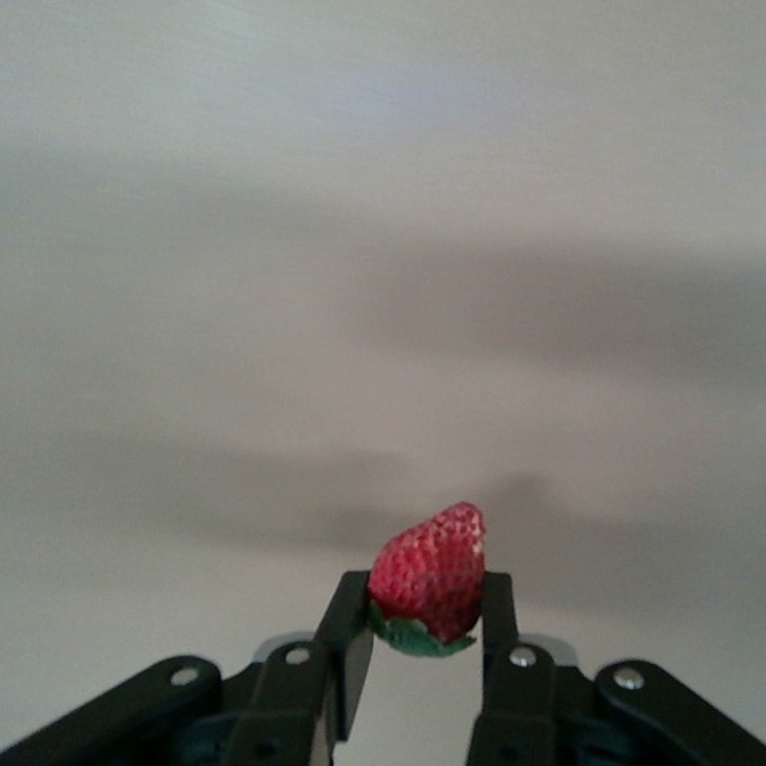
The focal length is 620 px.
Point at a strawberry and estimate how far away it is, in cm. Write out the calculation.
Location: (425, 586)
Endpoints: (426, 521), (426, 655)
Size in pixels = 655 - 521 = 134 px
Physical size ≈ 3.0 cm
Depth = focal length · physical size / size in pixels = 620 · 3.0 / 134 = 13.9 cm
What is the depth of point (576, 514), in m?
0.21
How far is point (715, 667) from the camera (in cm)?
22.5
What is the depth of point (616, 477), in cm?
20.2
